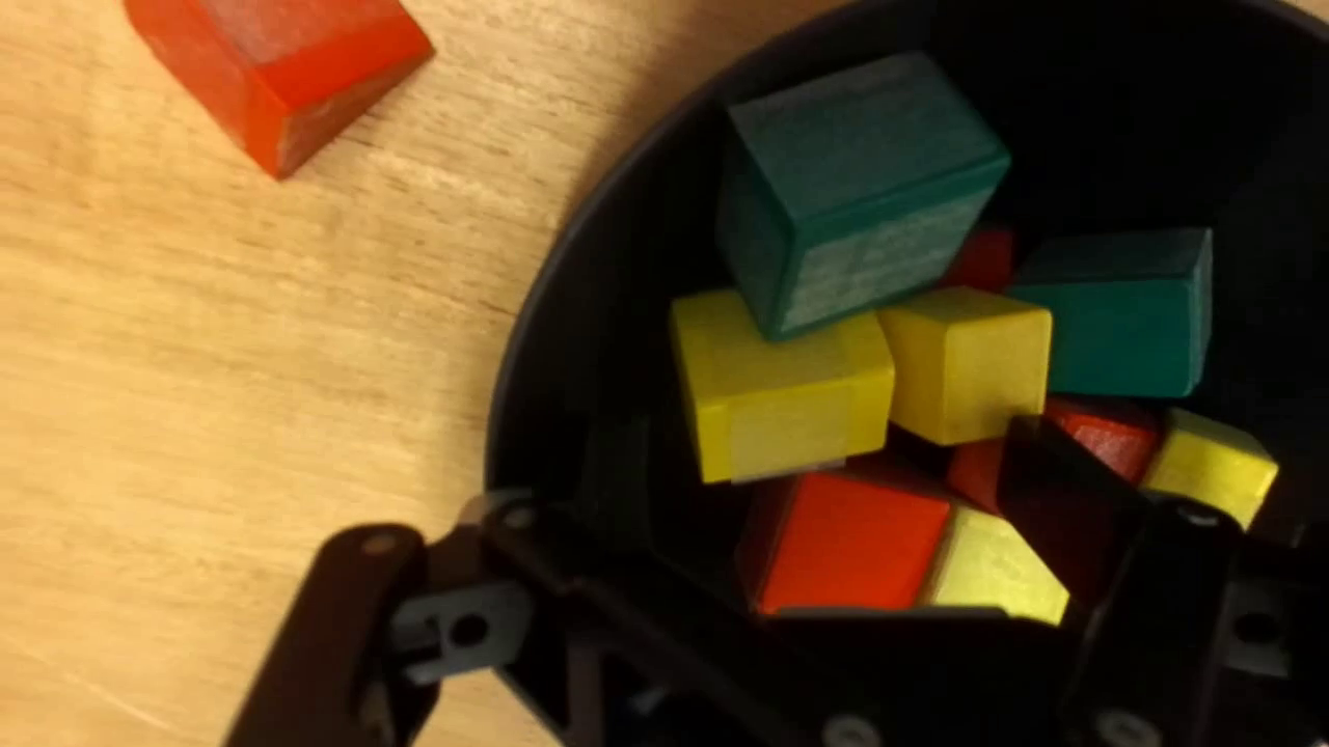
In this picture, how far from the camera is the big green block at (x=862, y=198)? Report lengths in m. 0.12 meters
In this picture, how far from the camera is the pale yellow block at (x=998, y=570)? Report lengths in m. 0.17 meters
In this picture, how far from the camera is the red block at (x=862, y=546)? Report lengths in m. 0.17 meters
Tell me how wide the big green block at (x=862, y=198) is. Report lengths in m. 0.05 meters
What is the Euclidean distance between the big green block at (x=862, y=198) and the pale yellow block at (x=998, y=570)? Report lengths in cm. 10 centimeters
